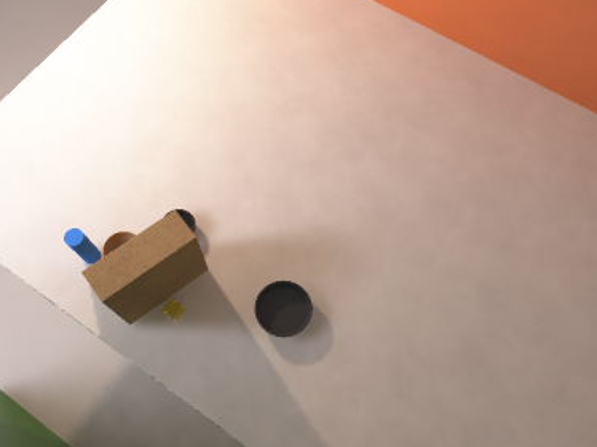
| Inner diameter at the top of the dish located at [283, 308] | 8 centimeters |
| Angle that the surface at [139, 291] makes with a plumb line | 0° |
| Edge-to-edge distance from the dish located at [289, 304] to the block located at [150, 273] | 9 centimeters |
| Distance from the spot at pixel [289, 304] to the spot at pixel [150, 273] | 22 centimeters |
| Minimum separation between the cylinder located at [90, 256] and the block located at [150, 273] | 7 centimeters |
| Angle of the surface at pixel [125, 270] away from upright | 90° |
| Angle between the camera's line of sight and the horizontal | 66° |
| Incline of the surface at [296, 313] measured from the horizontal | 1° |
